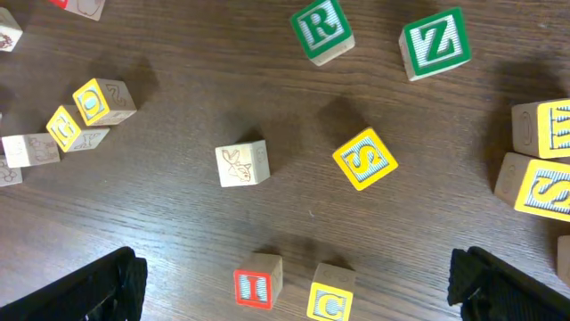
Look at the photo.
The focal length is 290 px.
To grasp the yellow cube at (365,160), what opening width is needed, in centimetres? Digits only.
2.9
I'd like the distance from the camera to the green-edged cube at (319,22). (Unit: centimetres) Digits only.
17.8
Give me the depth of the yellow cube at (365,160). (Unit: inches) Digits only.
7.2
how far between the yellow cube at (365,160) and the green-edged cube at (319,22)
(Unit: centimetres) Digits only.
9.0
